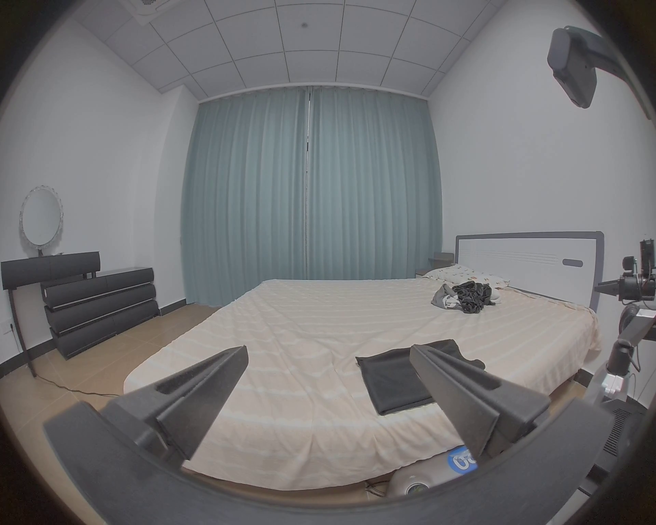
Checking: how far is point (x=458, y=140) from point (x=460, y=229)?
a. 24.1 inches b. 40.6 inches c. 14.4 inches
b
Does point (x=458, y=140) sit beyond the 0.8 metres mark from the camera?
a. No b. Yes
b
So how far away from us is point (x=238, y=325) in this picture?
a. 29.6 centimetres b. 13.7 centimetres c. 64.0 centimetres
c
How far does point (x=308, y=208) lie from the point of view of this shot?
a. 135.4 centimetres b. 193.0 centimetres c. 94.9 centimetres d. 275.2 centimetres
b
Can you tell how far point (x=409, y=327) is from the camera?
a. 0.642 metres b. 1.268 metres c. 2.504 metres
a
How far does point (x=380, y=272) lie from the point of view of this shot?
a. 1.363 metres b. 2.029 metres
b
